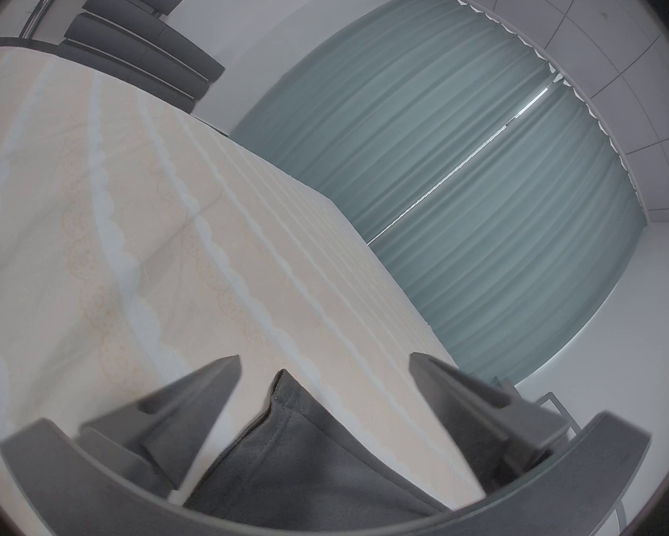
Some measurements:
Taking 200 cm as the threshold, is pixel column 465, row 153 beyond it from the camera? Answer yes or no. No.
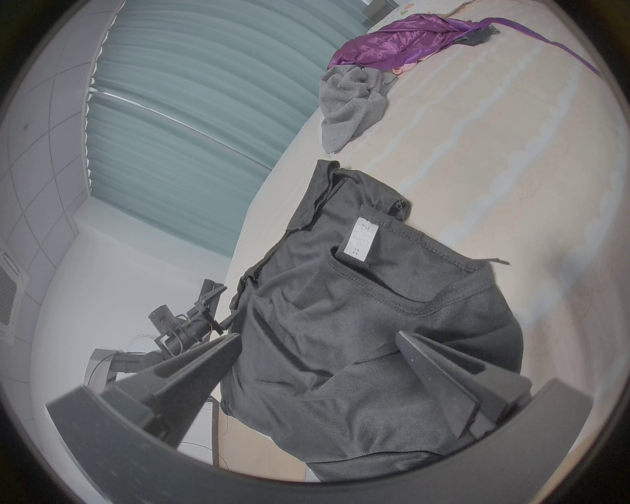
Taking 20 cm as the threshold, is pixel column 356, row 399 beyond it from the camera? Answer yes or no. No.
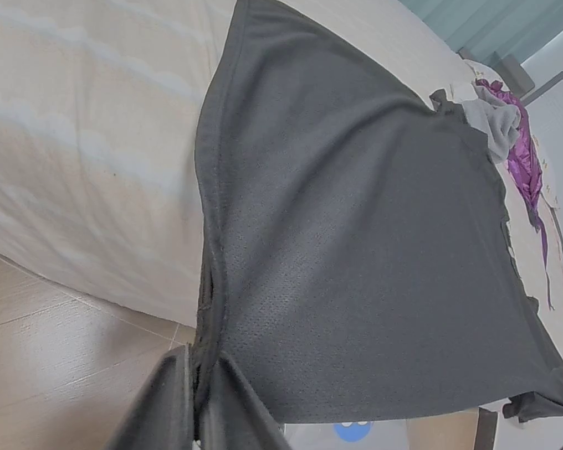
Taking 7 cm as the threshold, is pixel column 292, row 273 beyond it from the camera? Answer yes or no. Yes.
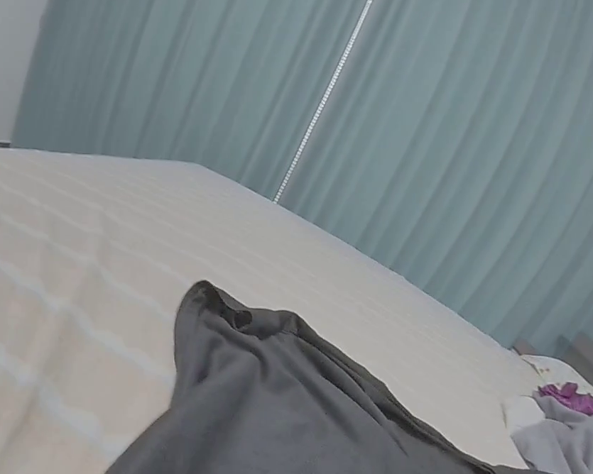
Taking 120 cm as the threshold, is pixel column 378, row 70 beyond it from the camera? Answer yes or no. Yes.
